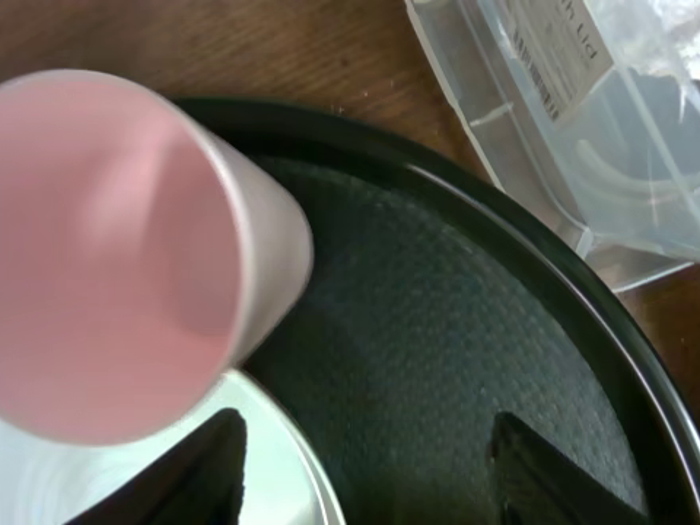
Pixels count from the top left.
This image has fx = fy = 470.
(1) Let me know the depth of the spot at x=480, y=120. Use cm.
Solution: ~16 centimeters.
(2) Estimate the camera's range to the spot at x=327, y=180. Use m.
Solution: ~0.17 meters.
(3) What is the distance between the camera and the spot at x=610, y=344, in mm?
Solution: ~146 millimeters.
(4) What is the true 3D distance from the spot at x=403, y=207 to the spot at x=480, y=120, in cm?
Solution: ~4 centimeters.
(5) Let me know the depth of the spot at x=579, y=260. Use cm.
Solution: ~14 centimeters.
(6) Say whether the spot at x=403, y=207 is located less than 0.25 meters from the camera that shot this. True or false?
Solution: True.
